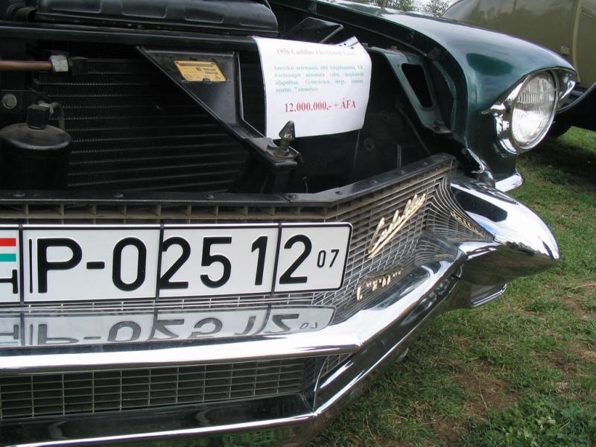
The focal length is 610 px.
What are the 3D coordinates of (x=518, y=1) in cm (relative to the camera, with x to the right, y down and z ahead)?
(174, -175, 481)

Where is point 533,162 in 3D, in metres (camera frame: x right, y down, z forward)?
(1.90, -0.49, 4.91)

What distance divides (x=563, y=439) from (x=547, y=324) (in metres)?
0.70

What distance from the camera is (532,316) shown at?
241 centimetres

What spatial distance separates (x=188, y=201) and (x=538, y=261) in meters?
1.05

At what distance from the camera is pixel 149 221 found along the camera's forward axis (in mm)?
1104

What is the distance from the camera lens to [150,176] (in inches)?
62.6

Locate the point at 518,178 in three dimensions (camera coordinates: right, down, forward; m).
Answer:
(0.73, -0.15, 2.01)

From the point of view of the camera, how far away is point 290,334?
1.16 metres

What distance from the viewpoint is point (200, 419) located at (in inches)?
45.4

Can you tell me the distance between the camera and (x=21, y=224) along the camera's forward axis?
3.28ft

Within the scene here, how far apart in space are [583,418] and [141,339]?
4.59 ft

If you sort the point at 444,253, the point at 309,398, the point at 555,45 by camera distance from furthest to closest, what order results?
1. the point at 555,45
2. the point at 444,253
3. the point at 309,398

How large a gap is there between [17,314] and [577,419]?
158 centimetres

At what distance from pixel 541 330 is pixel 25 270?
193 centimetres

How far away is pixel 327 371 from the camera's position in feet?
4.31

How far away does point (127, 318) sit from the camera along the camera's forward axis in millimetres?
1104

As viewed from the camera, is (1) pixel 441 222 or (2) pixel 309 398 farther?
(1) pixel 441 222

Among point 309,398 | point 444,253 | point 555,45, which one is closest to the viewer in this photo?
point 309,398

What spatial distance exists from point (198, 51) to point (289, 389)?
79 centimetres

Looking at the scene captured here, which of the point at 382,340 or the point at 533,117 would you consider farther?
the point at 533,117

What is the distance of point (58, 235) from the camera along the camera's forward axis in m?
1.02

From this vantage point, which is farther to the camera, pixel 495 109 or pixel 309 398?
pixel 495 109
